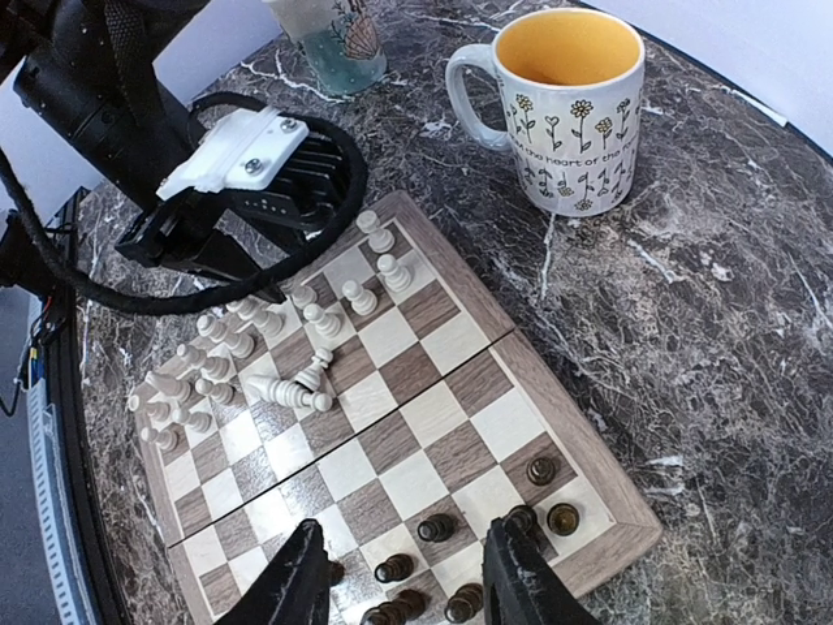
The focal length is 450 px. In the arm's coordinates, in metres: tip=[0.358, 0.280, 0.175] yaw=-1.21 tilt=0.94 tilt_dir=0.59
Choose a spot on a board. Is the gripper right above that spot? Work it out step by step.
Board: pixel (440, 417)
Spot straight below the gripper: (485, 525)
Error right in the image ≈ -0.022 m
Error up in the image ≈ 0.062 m
Image right, in the arm's axes = (cos(yaw), sin(yaw)) = (cos(-1.21), sin(-1.21)) = (0.353, -0.936)
Image up, in the arm's axes = (-sin(yaw), cos(yaw)) = (0.936, 0.353)
Move = error right · image right + error up · image up = -0.022 · (0.353, -0.936) + 0.062 · (0.936, 0.353) = (0.050, 0.042) m
Goal = tip + move = (0.358, 0.280) + (0.050, 0.042) = (0.408, 0.322) m
Length of the move = √(0.050² + 0.042²) = 0.065 m
Lined up (within 0.02 m)? 0.065 ≥ 0.02, so no
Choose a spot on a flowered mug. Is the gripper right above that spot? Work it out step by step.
Flowered mug: pixel (565, 65)
Spot straight below the gripper: (485, 525)
Error right in the image ≈ 0.088 m
Error up in the image ≈ 0.263 m
Image right, in the arm's axes = (cos(yaw), sin(yaw)) = (cos(-1.21), sin(-1.21)) = (0.353, -0.936)
Image up, in the arm's axes = (-sin(yaw), cos(yaw)) = (0.936, 0.353)
Move = error right · image right + error up · image up = 0.088 · (0.353, -0.936) + 0.263 · (0.936, 0.353) = (0.277, 0.010) m
Goal = tip + move = (0.358, 0.280) + (0.277, 0.010) = (0.635, 0.290) m
Length of the move = √(0.277² + 0.010²) = 0.277 m
Lined up (within 0.02 m)? 0.277 ≥ 0.02, so no
